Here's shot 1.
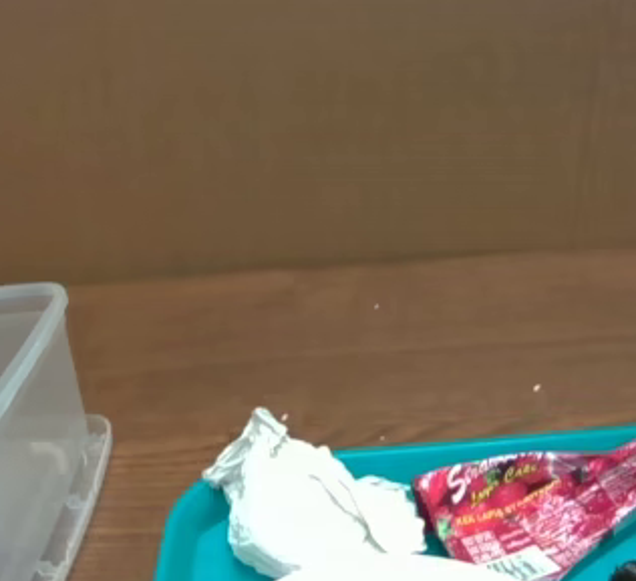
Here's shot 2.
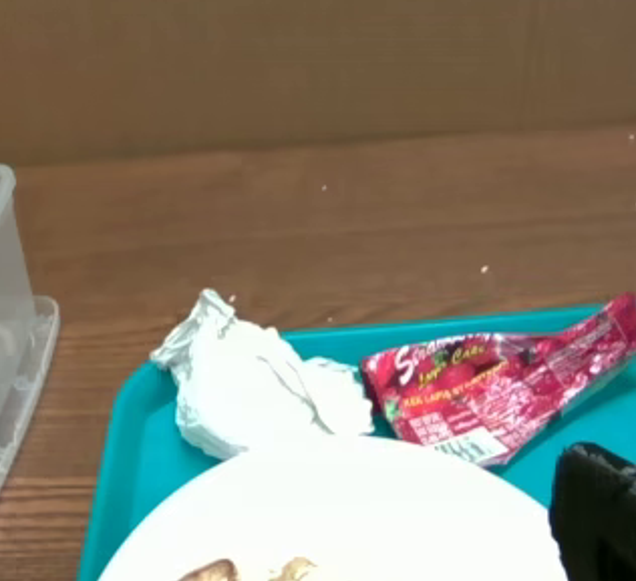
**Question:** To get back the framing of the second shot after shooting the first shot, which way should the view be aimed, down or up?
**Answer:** down

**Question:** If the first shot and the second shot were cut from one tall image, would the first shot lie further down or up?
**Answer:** up

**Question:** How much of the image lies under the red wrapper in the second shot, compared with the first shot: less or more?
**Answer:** more

